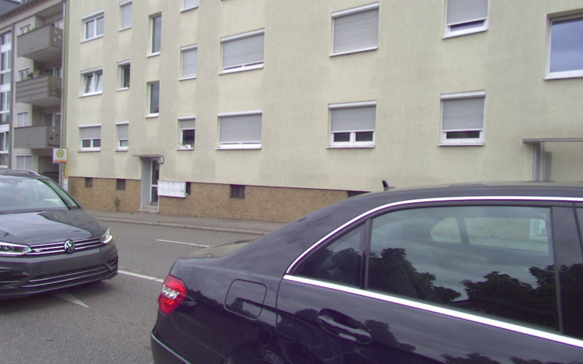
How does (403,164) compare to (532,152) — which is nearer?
(532,152)

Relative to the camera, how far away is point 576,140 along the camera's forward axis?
34.2 ft

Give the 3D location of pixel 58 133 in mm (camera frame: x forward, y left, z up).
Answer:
(23283, 13286, 2706)

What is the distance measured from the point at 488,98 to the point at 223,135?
9.29 metres

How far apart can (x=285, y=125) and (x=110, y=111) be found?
10.6m

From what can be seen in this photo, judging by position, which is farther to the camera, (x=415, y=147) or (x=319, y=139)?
(x=319, y=139)

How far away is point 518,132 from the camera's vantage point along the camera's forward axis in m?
11.3

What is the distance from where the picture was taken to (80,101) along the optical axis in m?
22.3

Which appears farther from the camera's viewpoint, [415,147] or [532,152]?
[415,147]

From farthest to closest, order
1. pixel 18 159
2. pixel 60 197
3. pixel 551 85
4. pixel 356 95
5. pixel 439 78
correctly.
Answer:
pixel 18 159
pixel 356 95
pixel 439 78
pixel 551 85
pixel 60 197

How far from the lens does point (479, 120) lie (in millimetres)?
11939

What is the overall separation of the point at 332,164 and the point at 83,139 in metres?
15.1

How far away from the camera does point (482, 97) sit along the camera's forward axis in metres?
11.9

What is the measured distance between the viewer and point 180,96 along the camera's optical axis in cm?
1797

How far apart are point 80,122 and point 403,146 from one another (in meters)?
17.6

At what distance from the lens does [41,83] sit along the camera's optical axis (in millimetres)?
22917

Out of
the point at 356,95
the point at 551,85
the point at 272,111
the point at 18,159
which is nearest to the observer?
the point at 551,85

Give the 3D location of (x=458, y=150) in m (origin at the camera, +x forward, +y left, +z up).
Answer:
(12.07, -4.44, 0.83)

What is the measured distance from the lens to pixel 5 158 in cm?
2848

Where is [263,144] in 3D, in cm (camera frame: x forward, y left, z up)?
(1558, 105, 132)

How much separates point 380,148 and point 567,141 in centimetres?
451

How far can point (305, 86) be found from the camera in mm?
14627

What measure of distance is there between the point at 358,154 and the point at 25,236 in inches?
409
